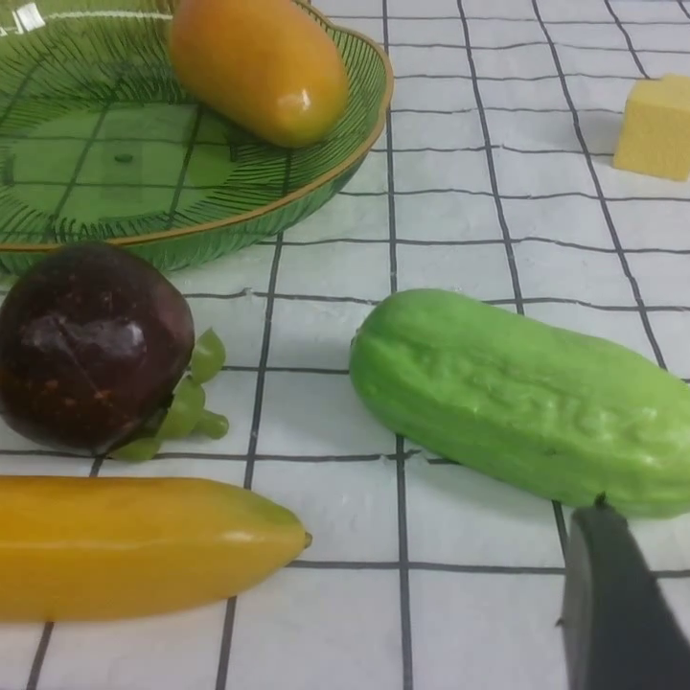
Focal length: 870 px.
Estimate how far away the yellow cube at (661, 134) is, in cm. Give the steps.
True size ~ 4.6 cm
Edge pixels: (653, 175), (675, 75)
Size in pixels = sqrt((675 - 653)**2 + (175 - 75)**2) = 102 px
Distance = focal length * true size / size in pixels = 870 * 4.6 / 102 = 39.2 cm
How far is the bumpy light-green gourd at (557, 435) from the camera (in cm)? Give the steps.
True size ~ 5.0 cm
Edge pixels: (534, 493), (597, 337)
Size in pixels = sqrt((597 - 534)**2 + (493 - 337)**2) = 168 px
Distance = focal length * true size / size in pixels = 870 * 5.0 / 168 = 25.9 cm
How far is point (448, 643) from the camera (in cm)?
23.4
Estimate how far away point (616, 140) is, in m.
0.428
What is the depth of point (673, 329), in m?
0.331
